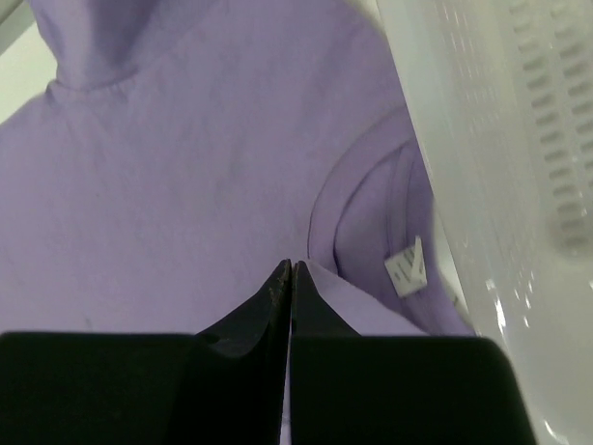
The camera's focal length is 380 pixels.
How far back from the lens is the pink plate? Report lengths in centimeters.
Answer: Not in frame.
